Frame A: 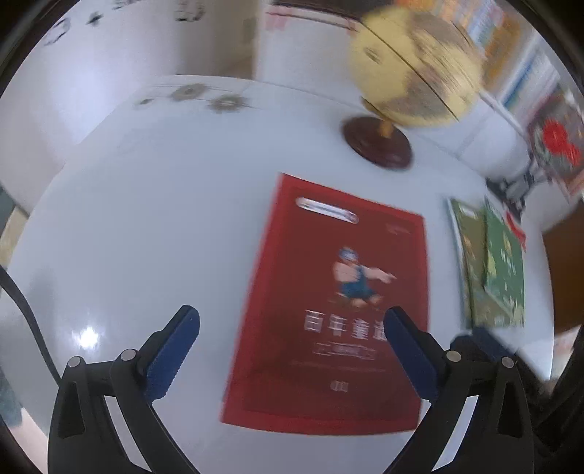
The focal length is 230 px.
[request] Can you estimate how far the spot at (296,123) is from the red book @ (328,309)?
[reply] about 30.7 cm
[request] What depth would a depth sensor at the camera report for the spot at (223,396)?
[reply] about 16.3 cm
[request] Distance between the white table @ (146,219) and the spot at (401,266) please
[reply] about 28.5 cm
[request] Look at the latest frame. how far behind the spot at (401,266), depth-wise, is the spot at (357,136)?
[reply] about 12.8 cm
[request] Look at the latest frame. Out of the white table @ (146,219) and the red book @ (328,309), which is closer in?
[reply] the red book
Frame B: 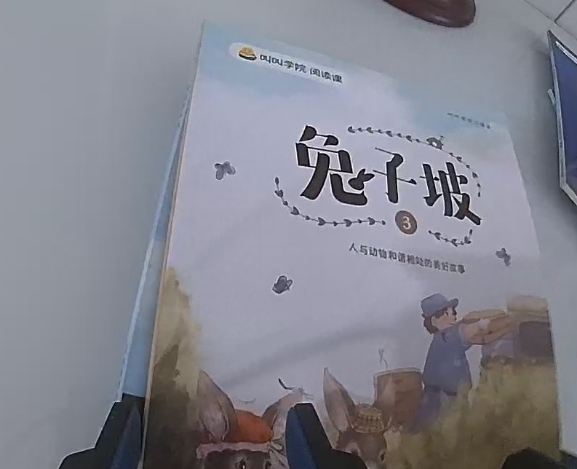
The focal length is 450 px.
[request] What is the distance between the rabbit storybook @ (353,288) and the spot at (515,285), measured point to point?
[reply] about 8.0 cm
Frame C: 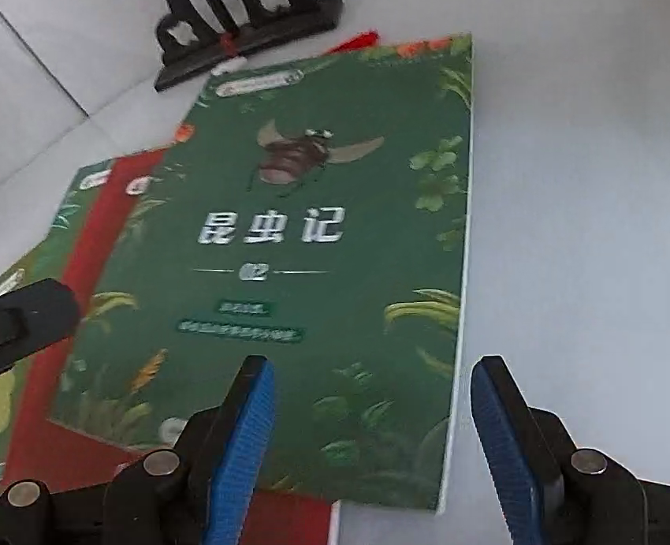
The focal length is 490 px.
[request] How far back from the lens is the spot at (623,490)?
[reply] about 6.5 cm
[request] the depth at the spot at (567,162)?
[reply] about 17.6 cm
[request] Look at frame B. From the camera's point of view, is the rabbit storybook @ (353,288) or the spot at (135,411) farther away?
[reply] the rabbit storybook @ (353,288)
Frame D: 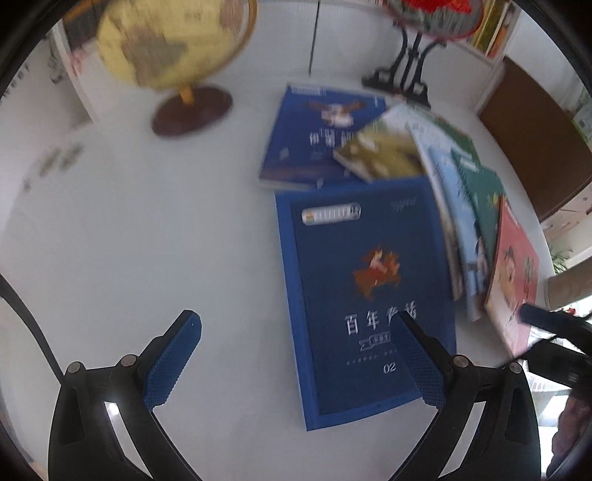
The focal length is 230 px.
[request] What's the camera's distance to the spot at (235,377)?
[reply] about 16.8 cm
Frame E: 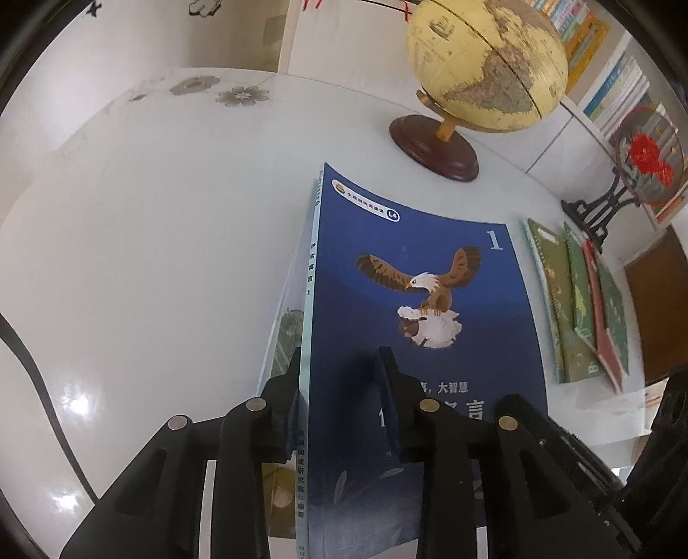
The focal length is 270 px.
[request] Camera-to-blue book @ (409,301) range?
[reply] about 15.5 cm
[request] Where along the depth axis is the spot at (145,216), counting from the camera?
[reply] about 17.4 cm
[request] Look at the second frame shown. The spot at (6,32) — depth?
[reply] about 18.7 cm
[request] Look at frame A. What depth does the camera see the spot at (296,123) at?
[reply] about 33.9 cm
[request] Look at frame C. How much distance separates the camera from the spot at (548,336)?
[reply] about 14.5 cm
